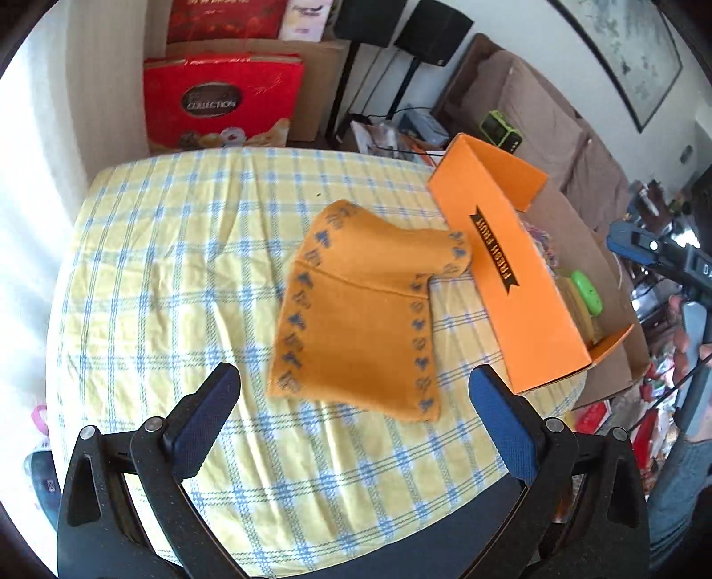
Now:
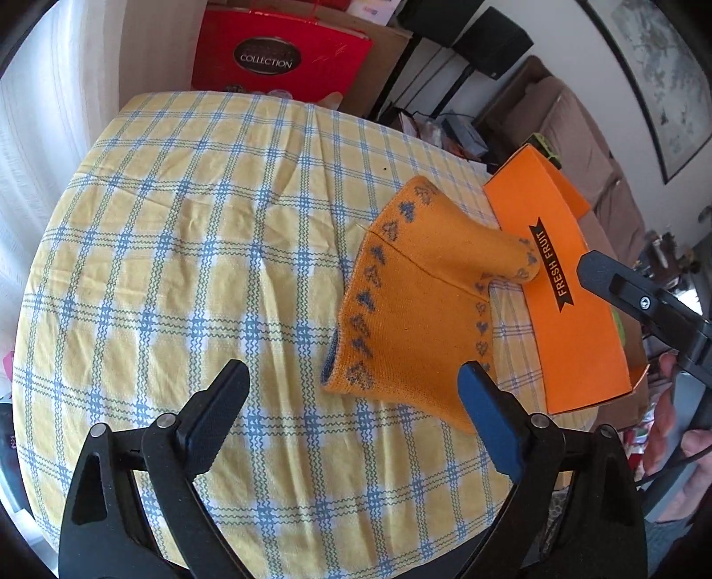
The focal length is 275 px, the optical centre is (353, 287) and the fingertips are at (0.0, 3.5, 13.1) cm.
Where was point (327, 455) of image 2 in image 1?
[281, 446]
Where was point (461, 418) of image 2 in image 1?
[401, 408]
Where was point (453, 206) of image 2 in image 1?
[374, 220]
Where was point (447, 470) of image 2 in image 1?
[395, 455]
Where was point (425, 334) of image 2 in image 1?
[356, 340]
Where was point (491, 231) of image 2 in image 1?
[418, 233]
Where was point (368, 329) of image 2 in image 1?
[301, 344]
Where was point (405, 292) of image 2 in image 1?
[334, 307]
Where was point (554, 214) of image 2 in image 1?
[490, 199]
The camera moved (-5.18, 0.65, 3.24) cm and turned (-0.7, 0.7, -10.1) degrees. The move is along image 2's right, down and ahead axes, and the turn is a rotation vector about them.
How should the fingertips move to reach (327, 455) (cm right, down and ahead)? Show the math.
In image 1: (281, 446)
Lens distortion: too large to triangulate
Estimated depth ≈ 11.8 cm
Right of the camera ≈ -1.3 cm
Down from the camera ≈ 8.3 cm
Offset = (right, down, depth) - fingertips = (-1.3, 8.3, 11.8) - (0.0, 3.5, 13.1) = (-1.3, 4.8, -1.3) cm
Between the fingers? no
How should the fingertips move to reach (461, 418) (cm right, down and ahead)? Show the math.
In image 1: (401, 408)
Lens distortion: too large to triangulate
Estimated depth ≈ 14.2 cm
Right of the camera ≈ 6.5 cm
Down from the camera ≈ 7.8 cm
Offset = (right, down, depth) - fingertips = (6.5, 7.8, 14.2) - (0.0, 3.5, 13.1) = (6.5, 4.3, 1.1) cm
Between the fingers? no
